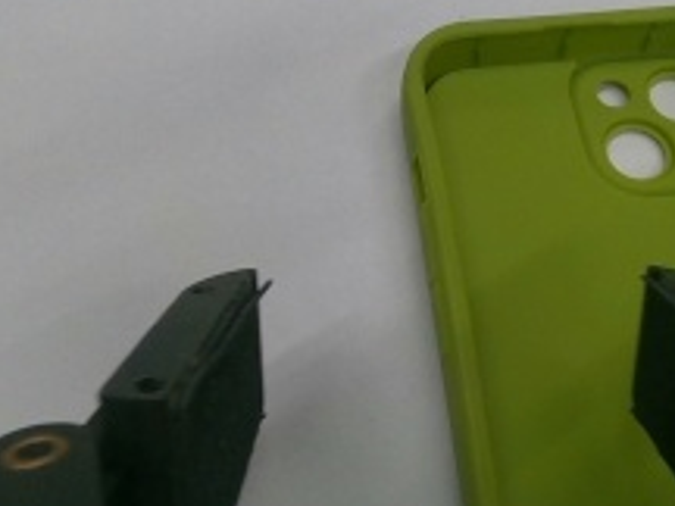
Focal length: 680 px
Input: depth of the point at (289, 267)
(Unit: centimetres) Just the number.
Output: 13.1
Input: What is the distance between the camera and the point at (664, 320) (centimetres)? Just the number.
Output: 8.4
Input: Say the depth of the point at (145, 220). (Unit: centimetres) Just the number.
Output: 13.7
